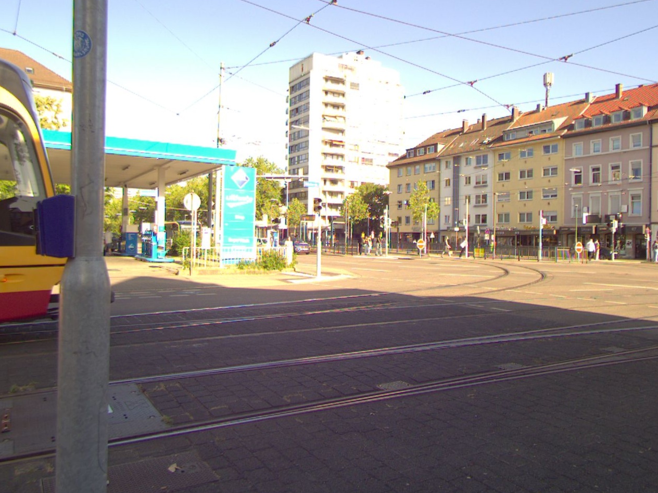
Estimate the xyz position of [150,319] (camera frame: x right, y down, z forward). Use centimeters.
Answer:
(-280, 110, 795)

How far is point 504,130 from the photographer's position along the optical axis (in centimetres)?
7197

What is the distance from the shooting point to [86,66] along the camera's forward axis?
1.56m

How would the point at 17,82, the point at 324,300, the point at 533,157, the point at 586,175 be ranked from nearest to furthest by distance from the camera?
the point at 17,82, the point at 324,300, the point at 586,175, the point at 533,157

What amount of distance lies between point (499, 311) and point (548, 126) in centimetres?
6368

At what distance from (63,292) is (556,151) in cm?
6781

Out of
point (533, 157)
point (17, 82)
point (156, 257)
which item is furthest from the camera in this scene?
point (533, 157)

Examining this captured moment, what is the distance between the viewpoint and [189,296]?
36.7ft

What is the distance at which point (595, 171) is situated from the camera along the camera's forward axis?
60767 mm

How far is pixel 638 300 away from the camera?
38.5ft

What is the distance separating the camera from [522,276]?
1839cm

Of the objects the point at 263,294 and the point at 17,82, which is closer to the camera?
the point at 17,82

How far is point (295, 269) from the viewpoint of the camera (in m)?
20.1

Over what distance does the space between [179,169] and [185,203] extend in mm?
10584

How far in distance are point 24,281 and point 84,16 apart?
17.4ft

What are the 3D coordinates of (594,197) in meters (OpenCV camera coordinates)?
(31.02, -5.53, 61.26)

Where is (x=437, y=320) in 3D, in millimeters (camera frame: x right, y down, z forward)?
(1710, 1129, 8217)

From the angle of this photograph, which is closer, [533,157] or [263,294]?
[263,294]

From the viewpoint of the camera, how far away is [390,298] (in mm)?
11272

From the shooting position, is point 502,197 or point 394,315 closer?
point 394,315

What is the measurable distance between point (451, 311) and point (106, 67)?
8527mm

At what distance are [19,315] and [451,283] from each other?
11599mm

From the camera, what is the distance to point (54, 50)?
161cm
